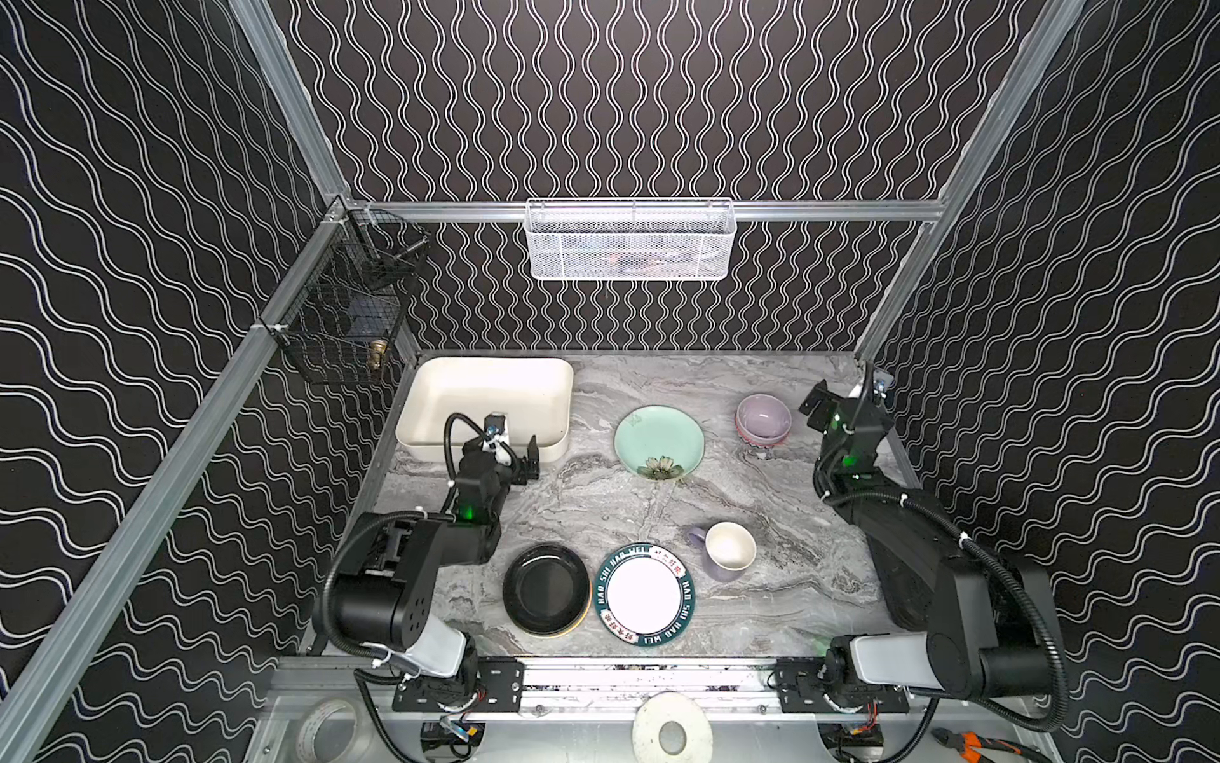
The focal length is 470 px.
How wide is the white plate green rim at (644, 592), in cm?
17.4
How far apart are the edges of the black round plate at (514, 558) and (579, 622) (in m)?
0.160
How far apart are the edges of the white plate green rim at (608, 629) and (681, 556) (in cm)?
18.0
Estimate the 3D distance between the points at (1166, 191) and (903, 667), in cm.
64.3
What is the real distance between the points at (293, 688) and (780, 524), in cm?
89.7
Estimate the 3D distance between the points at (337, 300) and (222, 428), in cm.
41.4
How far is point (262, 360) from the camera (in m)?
0.694
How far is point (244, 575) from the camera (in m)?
0.702
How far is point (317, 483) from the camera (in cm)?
87.5
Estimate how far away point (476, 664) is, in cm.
69.8
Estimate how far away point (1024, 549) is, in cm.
76.2
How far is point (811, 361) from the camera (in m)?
1.208
